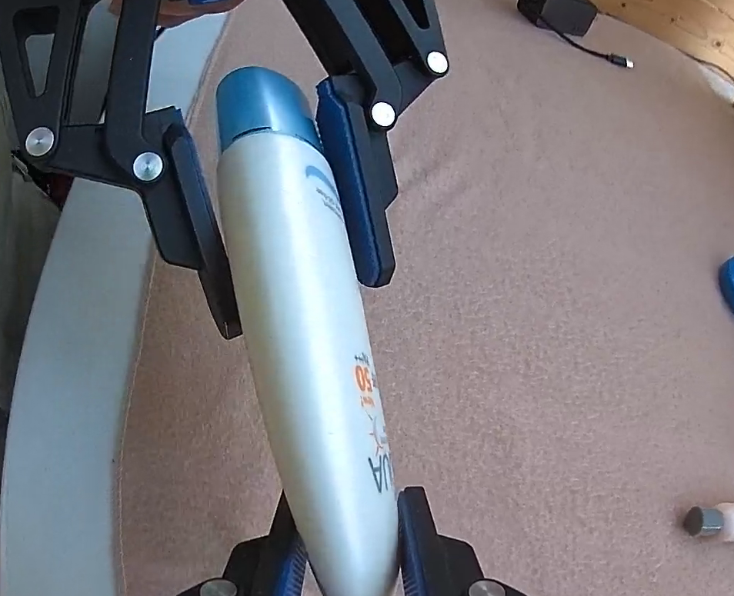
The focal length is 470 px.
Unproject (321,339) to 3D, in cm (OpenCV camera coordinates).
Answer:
(-0.8, 0.8, 8.7)

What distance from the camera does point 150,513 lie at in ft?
0.463

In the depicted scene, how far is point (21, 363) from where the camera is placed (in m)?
0.157

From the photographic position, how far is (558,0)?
0.348 m

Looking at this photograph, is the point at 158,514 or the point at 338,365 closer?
the point at 338,365

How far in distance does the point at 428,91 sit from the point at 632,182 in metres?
0.146

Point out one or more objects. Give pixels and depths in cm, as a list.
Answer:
- tube (295,323): 8.6 cm
- black charger (561,11): 36.0 cm
- cap (261,104): 9.4 cm

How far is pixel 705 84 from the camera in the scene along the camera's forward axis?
439 mm

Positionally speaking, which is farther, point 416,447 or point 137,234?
point 137,234

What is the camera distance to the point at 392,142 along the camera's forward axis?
0.246m

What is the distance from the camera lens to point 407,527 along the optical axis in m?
0.091

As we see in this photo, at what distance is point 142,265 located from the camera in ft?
0.614

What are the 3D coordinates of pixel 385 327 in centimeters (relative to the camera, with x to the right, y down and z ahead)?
(0.7, 1.2, 19.0)

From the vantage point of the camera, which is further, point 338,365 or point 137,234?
point 137,234

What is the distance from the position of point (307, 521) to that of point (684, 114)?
0.486m

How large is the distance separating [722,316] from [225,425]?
0.952 ft

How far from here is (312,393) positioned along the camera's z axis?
85 millimetres

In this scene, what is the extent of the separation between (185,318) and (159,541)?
86 mm
